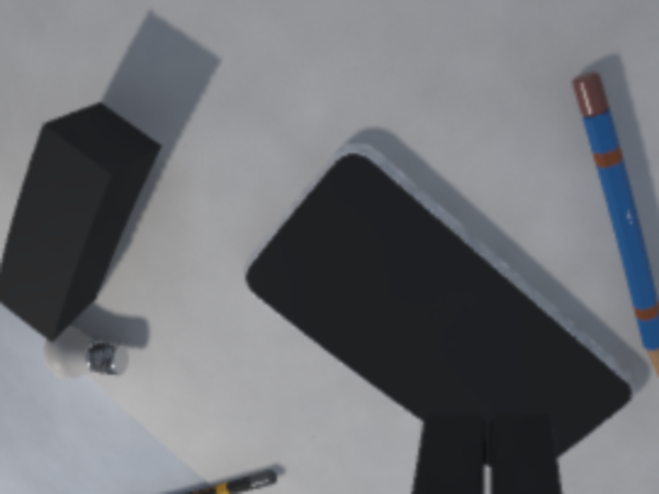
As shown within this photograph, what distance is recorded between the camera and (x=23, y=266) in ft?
0.698

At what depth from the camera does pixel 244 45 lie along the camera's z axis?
0.202 m

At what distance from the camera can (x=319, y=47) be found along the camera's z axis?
0.197 metres

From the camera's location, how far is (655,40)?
171 millimetres

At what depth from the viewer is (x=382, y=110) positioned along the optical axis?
7.89 inches

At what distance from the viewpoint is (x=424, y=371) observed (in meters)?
0.226

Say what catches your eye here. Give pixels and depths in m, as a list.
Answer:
- bulb (83, 356): 0.248 m
- pencil (623, 215): 0.187 m
- block (71, 215): 0.199 m
- phone (426, 305): 0.215 m

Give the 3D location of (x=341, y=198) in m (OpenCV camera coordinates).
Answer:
(0.004, -0.016, 0.207)

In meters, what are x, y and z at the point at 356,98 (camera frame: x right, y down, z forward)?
(0.008, -0.049, 0.201)

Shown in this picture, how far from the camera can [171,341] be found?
25.6cm

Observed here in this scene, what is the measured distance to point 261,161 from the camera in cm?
21.7
